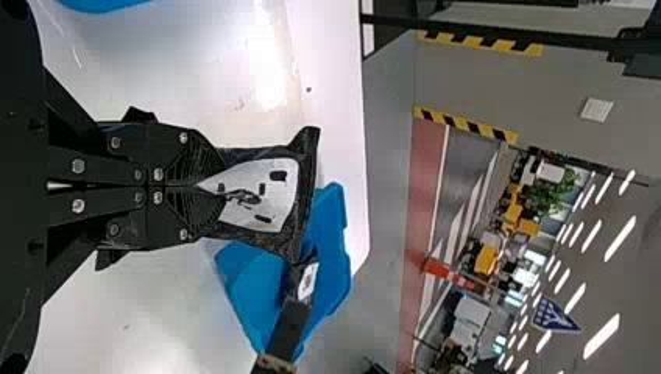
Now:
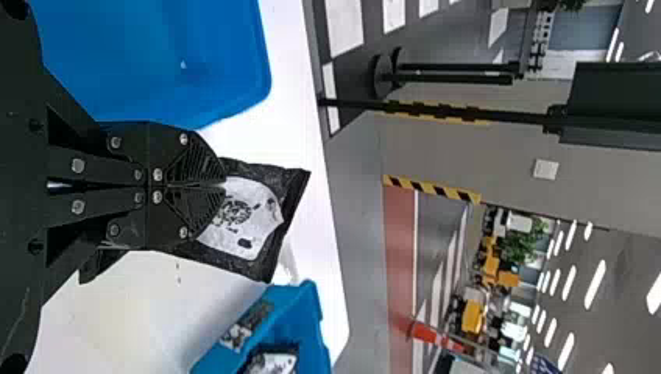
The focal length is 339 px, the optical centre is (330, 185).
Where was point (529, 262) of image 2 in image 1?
[553, 213]
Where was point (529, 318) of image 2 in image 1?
[542, 267]
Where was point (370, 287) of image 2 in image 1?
[389, 220]
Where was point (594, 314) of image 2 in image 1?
[612, 267]
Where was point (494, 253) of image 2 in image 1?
[519, 201]
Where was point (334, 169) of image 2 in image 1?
[367, 95]
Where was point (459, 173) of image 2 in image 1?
[497, 109]
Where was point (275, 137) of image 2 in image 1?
[311, 19]
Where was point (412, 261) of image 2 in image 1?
[434, 200]
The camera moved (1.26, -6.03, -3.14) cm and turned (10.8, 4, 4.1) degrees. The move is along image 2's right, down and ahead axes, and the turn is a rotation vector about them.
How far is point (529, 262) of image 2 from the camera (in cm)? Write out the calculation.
Match in image 1: (553, 213)
Lens distortion: small
With the camera's turn undone = (553, 213) rotated by (-10.8, -4, -4.1) degrees = (530, 261)
Disparity in x = 530 - 529 = 1 px, too small to triangulate
Estimated depth ≈ 903.3 cm
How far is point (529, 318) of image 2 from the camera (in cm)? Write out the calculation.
Match in image 1: (542, 267)
Lens distortion: small
With the camera's turn undone = (542, 267) rotated by (-10.8, -4, -4.1) degrees = (530, 318)
Disparity in x = 530 - 529 = 1 px, too small to triangulate
Estimated depth ≈ 782.8 cm
